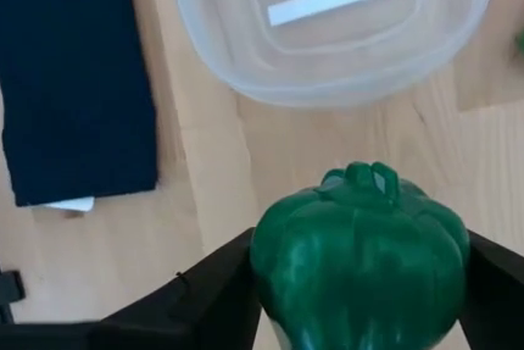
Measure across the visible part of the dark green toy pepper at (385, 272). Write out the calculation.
Actual span: about 4.6 cm
Opposite edges: (272, 319), (467, 239)
Span in the image = sqrt((467 - 272)^2 + (319 - 239)^2) = 211 px
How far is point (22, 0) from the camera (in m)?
0.270
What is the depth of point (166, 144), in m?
0.281
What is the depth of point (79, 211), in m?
0.302
